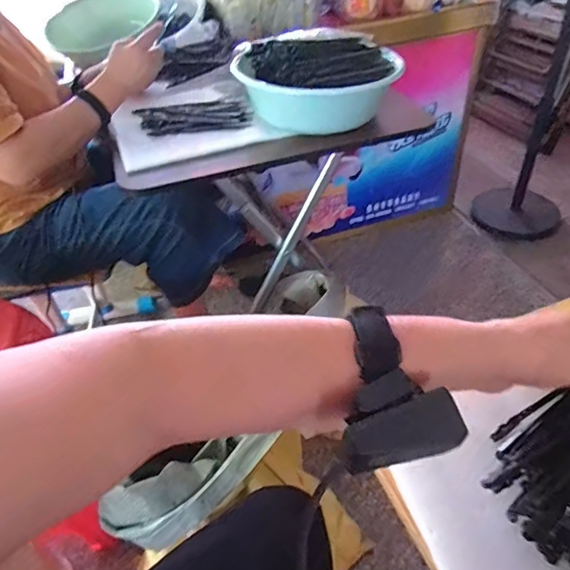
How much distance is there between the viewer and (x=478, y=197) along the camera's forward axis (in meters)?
1.860

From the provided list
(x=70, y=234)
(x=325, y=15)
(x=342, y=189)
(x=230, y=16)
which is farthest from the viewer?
(x=342, y=189)

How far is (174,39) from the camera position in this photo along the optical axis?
4.043 feet

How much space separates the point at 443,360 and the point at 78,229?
2.811ft

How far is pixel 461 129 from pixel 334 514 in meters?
1.322

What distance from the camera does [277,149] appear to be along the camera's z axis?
827mm

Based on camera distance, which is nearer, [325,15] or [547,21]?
[325,15]

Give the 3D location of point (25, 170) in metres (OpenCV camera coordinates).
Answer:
(-0.470, -0.207, 0.862)

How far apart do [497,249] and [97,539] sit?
1.502 meters

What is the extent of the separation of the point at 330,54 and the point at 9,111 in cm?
55.3

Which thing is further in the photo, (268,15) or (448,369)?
(268,15)

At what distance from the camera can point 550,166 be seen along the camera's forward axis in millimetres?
2038

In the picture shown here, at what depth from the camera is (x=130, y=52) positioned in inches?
34.78

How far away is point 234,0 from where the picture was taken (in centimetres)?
120.8

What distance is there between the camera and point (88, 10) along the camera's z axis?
3.832ft

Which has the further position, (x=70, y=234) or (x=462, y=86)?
(x=462, y=86)

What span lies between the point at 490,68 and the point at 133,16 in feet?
6.023

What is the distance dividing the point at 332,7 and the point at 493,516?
1.483 metres

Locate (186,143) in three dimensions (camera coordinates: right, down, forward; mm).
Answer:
(-183, -263, 884)

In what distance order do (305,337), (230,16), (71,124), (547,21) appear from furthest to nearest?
1. (547,21)
2. (230,16)
3. (71,124)
4. (305,337)

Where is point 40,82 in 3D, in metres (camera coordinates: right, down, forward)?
(-0.441, -0.366, 0.859)

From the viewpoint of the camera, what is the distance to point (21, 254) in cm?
97.2

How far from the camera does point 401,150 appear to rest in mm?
1618
